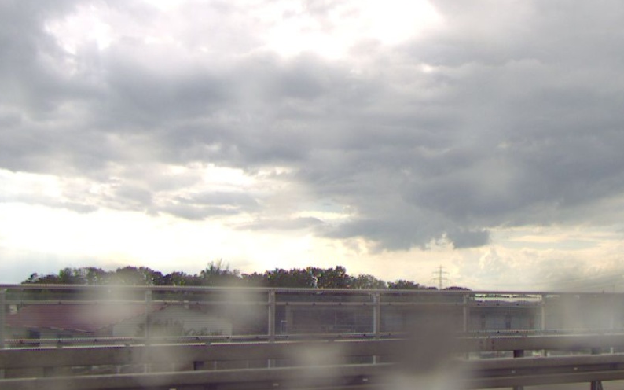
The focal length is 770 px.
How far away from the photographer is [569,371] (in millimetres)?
8911

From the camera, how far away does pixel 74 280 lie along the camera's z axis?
9.55 meters

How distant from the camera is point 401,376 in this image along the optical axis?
7.77 metres

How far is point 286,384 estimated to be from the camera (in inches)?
278

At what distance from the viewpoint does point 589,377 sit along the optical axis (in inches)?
377

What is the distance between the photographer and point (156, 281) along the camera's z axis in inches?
396

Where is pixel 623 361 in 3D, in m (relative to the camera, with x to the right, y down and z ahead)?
(3.83, 1.95, 9.34)

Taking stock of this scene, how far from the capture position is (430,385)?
7.87 meters

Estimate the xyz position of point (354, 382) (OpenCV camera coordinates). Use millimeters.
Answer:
(414, 1751, 7394)

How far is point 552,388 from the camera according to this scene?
9.90 metres

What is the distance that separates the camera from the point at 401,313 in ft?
185
